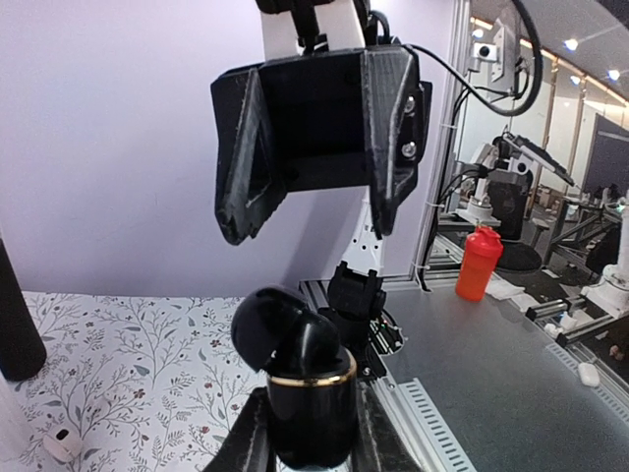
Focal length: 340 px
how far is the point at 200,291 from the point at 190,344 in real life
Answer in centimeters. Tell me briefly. The distance is about 20.3 cm.
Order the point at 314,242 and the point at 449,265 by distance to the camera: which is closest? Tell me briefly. That would be the point at 314,242.
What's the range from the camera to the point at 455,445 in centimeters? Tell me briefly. About 36.1 cm.
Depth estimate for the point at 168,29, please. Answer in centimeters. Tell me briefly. The depth is 49.6 cm.
